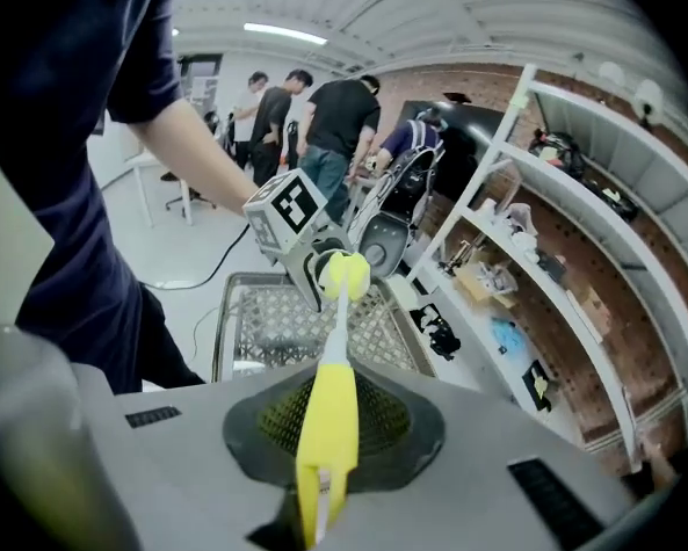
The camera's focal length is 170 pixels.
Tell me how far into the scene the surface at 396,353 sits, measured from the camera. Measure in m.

around 0.516 meters

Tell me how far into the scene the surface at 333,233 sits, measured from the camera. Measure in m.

around 0.266 meters

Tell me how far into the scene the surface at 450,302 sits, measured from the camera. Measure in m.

around 1.488 meters

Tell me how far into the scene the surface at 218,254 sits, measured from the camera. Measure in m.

around 1.283 meters

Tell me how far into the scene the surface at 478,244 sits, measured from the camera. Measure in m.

around 1.196 meters

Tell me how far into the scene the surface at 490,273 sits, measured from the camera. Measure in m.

around 0.908 meters

